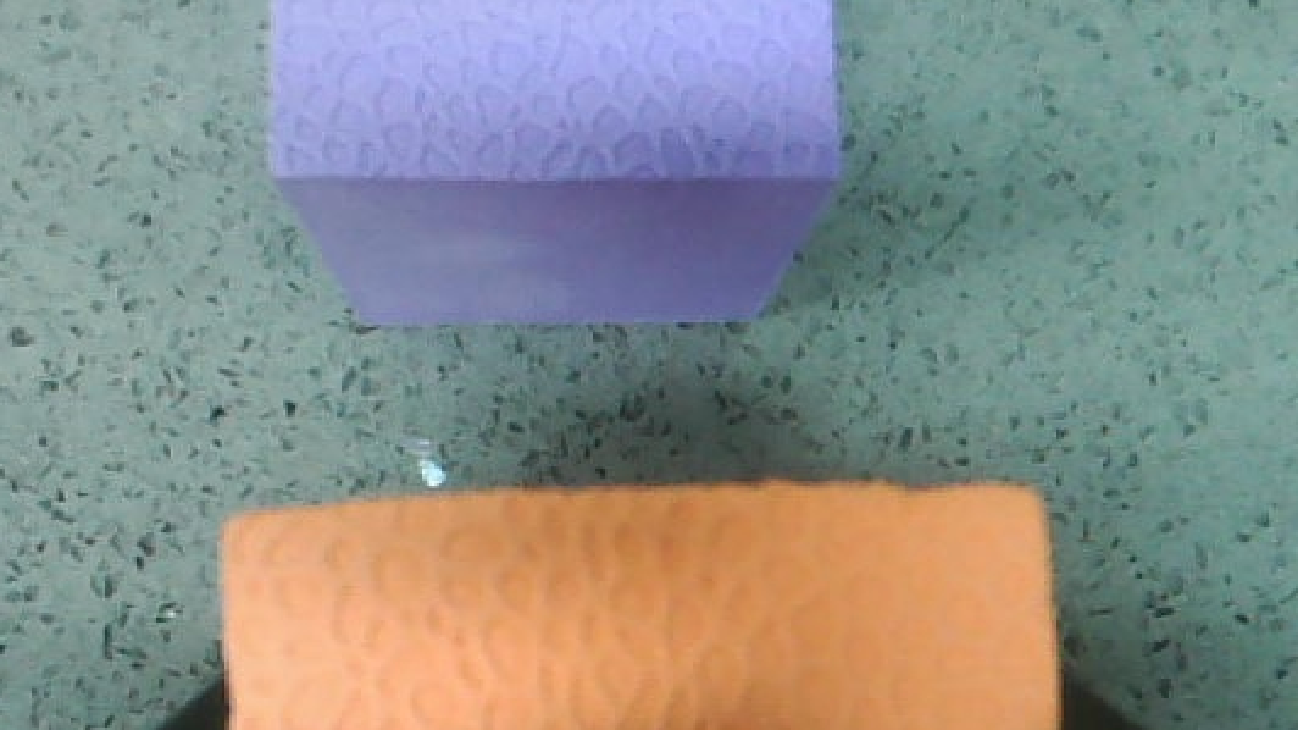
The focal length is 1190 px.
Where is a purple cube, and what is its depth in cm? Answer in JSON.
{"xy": [555, 86], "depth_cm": 12.7}
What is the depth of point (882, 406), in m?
0.18
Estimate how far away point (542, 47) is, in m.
0.13
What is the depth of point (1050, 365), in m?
0.18
